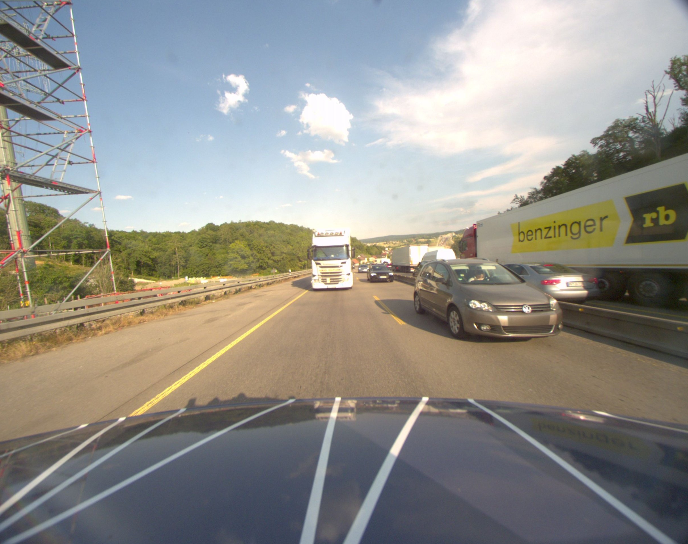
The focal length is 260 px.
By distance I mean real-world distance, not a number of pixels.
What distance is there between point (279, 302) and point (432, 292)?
766 cm

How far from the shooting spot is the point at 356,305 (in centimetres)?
1029

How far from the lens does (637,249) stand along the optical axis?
763 cm

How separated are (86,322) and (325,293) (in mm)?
10477

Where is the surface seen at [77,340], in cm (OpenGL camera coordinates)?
(-633, -162, -602)

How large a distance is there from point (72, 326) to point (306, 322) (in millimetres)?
5444

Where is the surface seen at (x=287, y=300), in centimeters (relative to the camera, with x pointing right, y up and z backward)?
(-278, -140, -1269)

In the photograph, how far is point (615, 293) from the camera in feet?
27.5

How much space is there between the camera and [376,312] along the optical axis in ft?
28.4

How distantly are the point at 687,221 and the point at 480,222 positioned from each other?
9755 millimetres

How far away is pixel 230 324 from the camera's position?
7.63m

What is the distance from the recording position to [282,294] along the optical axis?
15.4m

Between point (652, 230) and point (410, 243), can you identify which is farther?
point (410, 243)

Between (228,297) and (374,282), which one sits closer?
(228,297)

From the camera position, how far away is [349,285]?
16.2 metres

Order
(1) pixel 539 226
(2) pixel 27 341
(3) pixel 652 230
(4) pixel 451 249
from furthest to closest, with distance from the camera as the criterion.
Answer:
(4) pixel 451 249 → (1) pixel 539 226 → (3) pixel 652 230 → (2) pixel 27 341

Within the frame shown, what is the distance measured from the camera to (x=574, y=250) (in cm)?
966

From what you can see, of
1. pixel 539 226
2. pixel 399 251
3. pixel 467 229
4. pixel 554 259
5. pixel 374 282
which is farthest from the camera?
pixel 399 251

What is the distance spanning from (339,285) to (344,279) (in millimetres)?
450

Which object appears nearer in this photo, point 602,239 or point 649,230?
point 649,230

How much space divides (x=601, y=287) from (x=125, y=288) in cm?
7426

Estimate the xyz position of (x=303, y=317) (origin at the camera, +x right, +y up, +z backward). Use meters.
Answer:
(-1.34, -1.48, -8.43)

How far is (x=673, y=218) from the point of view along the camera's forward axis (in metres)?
6.78
